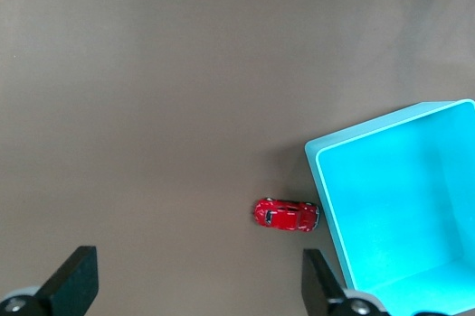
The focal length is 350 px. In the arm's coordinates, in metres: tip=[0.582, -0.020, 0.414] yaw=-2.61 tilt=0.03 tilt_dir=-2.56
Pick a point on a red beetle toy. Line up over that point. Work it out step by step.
Red beetle toy: pixel (275, 213)
Spot straight below the gripper: (209, 136)
Offset right in the image: about 0.105 m
Offset up in the image: about -0.125 m
Image right, in the arm's axes = (cos(yaw), sin(yaw)) = (cos(-2.61), sin(-2.61)) = (-0.862, -0.507)
Image up, in the arm's axes = (-sin(yaw), cos(yaw)) = (0.507, -0.862)
Move = offset right * image right + offset up * image up = 0.105 * (-0.862, -0.507) + (-0.125) * (0.507, -0.862) = (-0.154, 0.055) m
Target = tip + move = (0.582, -0.020) + (-0.154, 0.055) = (0.428, 0.035) m
Length of the move = sqrt((-0.154)^2 + 0.055^2) = 0.164 m
Lined up already (within 0.02 m)? 0.164 >= 0.02, so no
